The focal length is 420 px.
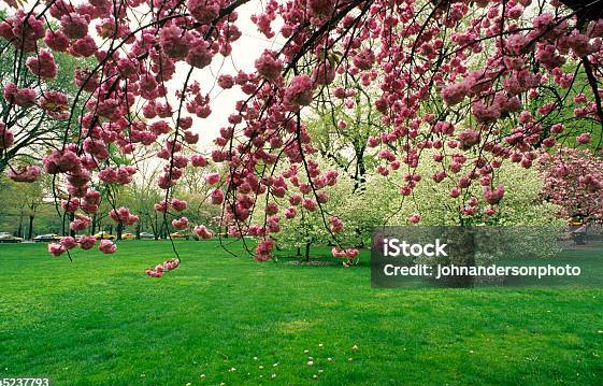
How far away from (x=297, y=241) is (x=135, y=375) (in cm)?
1027

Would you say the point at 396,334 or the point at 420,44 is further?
the point at 396,334

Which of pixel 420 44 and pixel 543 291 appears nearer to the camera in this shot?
pixel 420 44

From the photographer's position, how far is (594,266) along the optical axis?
1360 centimetres

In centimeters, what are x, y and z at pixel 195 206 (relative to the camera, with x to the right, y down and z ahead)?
(-956, 125, 3796)

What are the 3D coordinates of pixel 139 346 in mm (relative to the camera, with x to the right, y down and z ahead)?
(-1987, 1883, 5215)

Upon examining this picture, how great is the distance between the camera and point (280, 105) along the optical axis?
10.3ft

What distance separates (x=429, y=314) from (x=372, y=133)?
42.3ft

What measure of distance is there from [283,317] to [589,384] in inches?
156

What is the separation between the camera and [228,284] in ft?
32.3

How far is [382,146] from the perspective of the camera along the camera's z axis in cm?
701

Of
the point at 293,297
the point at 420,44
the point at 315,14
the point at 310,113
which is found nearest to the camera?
the point at 315,14

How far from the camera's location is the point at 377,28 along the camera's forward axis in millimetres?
4681

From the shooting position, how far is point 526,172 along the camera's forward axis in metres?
9.19

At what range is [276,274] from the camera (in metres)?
11.4

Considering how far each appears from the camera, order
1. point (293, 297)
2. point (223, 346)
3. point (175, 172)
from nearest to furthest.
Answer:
1. point (175, 172)
2. point (223, 346)
3. point (293, 297)

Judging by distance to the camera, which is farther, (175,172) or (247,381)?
(247,381)

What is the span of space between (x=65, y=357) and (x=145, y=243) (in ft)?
86.0

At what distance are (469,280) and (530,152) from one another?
16.2 ft

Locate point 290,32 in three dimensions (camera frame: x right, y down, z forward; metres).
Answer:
(-0.09, -1.32, 3.44)

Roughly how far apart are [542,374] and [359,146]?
13.9 meters

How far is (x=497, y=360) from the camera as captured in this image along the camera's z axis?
463 centimetres

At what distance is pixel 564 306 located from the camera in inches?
290
